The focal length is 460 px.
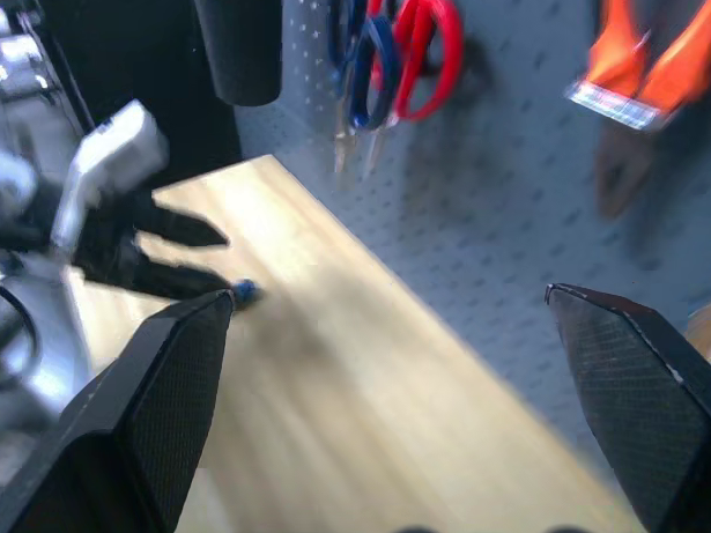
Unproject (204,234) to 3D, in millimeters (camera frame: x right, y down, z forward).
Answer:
(-122, -26, 363)

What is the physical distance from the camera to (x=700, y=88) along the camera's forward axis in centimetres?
15.8

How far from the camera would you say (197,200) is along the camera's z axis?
0.555 metres

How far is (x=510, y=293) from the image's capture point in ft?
1.039

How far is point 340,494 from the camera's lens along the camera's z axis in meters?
0.298

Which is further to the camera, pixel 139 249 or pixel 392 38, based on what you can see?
pixel 139 249

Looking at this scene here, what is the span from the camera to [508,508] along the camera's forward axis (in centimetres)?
29.4

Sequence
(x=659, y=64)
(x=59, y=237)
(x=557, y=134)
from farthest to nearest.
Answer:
1. (x=59, y=237)
2. (x=557, y=134)
3. (x=659, y=64)

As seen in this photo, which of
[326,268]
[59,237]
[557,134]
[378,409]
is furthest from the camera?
[326,268]

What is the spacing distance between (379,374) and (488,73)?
0.758ft

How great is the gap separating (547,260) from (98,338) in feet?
1.231

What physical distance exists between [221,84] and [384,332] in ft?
0.855

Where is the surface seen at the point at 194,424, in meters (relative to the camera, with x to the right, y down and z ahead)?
(-0.028, 0.028, 0.080)

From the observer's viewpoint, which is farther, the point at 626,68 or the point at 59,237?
the point at 59,237

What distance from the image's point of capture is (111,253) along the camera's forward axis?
29.9 centimetres

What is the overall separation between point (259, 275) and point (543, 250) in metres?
0.272

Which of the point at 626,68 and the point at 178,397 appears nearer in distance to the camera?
the point at 178,397

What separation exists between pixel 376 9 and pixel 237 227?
0.303 meters

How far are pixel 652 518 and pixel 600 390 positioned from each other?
21 millimetres

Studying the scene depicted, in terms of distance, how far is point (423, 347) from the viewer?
0.385m

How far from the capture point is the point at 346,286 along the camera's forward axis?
43.7cm

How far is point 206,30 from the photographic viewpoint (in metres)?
0.363

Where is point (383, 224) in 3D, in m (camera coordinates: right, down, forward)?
(0.026, -0.039, 0.430)
